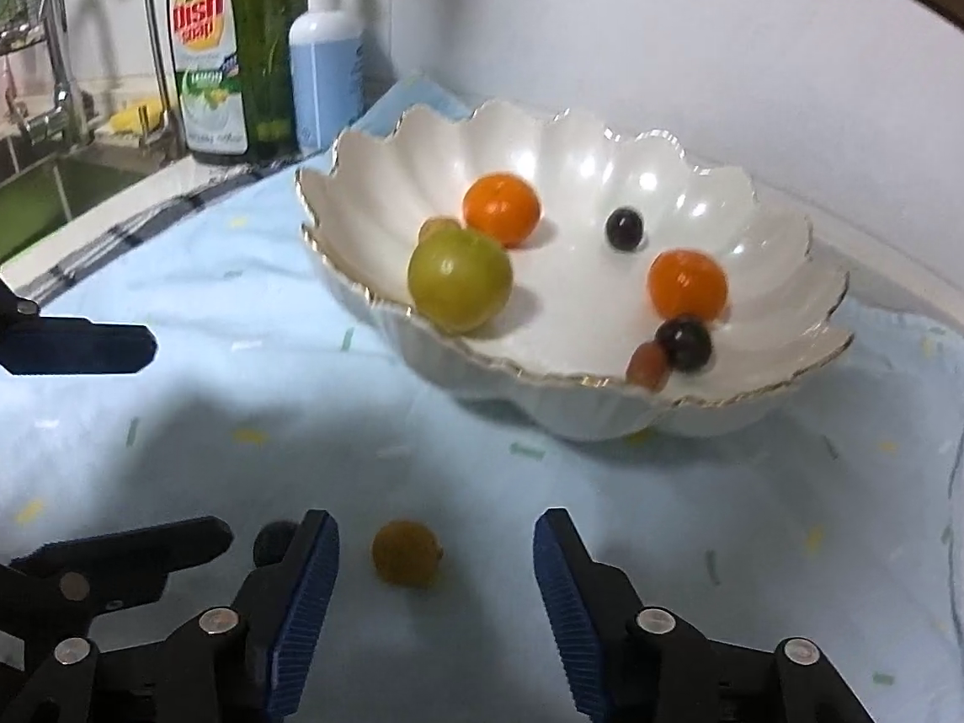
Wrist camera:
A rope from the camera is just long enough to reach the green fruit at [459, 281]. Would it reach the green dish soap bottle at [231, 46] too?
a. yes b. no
b
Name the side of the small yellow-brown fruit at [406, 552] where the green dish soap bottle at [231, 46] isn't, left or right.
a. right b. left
a
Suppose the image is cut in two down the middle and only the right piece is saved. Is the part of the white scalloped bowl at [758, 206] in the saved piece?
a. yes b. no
a
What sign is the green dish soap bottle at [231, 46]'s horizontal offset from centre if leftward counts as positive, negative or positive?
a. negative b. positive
b
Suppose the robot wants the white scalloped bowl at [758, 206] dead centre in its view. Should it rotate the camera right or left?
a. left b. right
b
